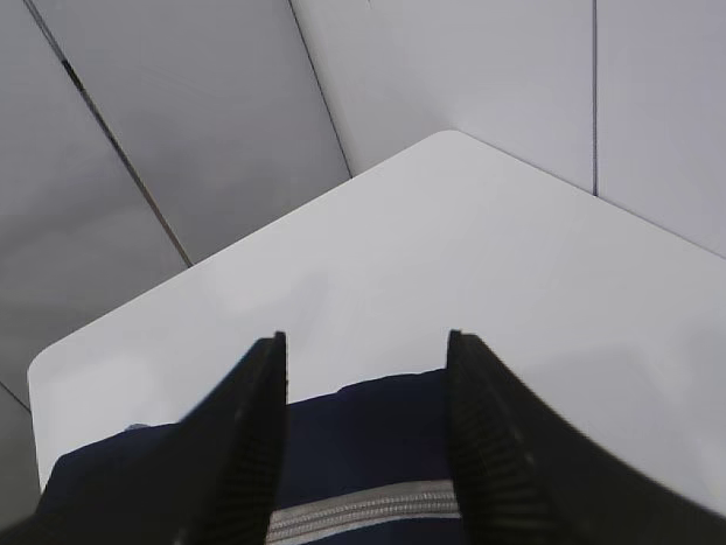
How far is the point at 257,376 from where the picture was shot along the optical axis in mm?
97

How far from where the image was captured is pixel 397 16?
2.512ft

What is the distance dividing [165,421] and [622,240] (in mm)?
466

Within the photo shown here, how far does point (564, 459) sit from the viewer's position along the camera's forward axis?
7.5 cm

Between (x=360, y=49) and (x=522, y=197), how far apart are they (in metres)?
0.429

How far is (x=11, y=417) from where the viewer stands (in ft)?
3.622

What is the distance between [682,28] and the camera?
421 millimetres

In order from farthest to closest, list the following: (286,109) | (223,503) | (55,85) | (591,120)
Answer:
(286,109) → (55,85) → (591,120) → (223,503)

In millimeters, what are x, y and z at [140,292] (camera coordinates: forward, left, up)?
(1138, 437, -38)

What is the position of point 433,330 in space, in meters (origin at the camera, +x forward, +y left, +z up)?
(0.535, -0.066, -0.054)

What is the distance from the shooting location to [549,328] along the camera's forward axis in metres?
0.501

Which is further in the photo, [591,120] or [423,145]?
[423,145]

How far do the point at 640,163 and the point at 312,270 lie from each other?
352 millimetres

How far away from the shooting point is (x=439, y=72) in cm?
75.3

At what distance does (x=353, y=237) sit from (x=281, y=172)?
1.868ft

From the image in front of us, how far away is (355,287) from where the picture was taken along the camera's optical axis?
2.000 feet

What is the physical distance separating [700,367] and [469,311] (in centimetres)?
18.9

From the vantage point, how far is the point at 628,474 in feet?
0.235

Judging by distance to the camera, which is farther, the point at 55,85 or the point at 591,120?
the point at 55,85

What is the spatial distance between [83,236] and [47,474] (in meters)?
0.581

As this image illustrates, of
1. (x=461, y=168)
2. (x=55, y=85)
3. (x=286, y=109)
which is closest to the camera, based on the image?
(x=461, y=168)

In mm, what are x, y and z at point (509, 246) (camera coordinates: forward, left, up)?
(591, -152, 27)

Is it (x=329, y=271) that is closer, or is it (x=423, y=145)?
(x=329, y=271)
